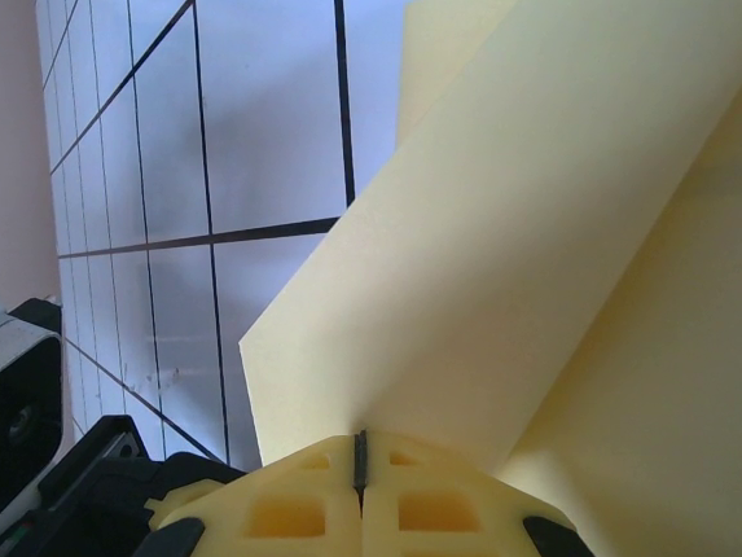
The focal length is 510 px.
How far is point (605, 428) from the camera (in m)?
0.084
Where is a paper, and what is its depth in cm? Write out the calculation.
Pixel: (438, 311)
Endpoints: (412, 130), (612, 290)
Span in pixels = sqrt((612 - 412)^2 + (290 - 130)^2) = 256 px
Real span: about 4.5 cm
Distance = focal length * real span / span in pixels = 510 * 4.5 / 256 = 9.0 cm
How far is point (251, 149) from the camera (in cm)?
17.9
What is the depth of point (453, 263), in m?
0.093
